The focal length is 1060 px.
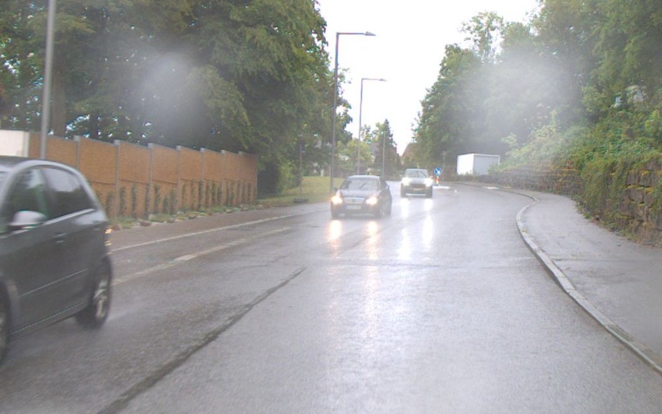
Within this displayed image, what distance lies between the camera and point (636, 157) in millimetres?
26178

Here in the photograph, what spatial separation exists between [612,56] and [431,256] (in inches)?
1632

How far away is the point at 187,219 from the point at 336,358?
70.3 ft

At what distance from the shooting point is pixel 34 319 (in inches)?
340

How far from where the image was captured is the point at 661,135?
24414 mm

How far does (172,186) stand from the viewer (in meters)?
30.6

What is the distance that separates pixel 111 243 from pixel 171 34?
29.2m

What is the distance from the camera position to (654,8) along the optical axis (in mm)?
48470

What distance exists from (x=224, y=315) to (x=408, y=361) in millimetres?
3361

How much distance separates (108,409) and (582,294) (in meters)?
7.78

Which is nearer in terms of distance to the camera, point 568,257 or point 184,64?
point 568,257

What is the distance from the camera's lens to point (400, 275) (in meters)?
16.1

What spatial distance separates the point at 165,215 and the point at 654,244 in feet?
45.3

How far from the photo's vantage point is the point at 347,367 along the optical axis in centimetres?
843

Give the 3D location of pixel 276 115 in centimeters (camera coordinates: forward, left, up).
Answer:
(3974, 200, 322)

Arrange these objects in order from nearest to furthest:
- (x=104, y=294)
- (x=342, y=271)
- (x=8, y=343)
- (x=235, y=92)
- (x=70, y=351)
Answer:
(x=8, y=343), (x=70, y=351), (x=104, y=294), (x=342, y=271), (x=235, y=92)

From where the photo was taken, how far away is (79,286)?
31.5 feet

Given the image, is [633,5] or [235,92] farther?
[633,5]

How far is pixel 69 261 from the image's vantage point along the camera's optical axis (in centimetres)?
933

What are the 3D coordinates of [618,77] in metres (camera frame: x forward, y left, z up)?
(58.29, -16.12, 6.90)

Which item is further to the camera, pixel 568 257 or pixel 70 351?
pixel 568 257

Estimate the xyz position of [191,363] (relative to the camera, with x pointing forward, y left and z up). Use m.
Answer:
(8.60, 1.10, -1.18)

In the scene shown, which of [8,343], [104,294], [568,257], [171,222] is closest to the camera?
[8,343]
